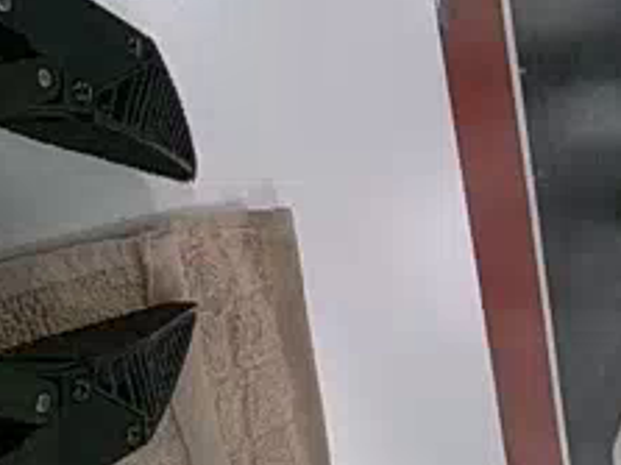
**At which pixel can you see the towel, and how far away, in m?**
(x=243, y=421), 0.2 metres

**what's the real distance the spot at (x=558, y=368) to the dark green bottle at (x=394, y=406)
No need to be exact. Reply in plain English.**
I'd need a view that shows the dark green bottle, and this one doesn't.

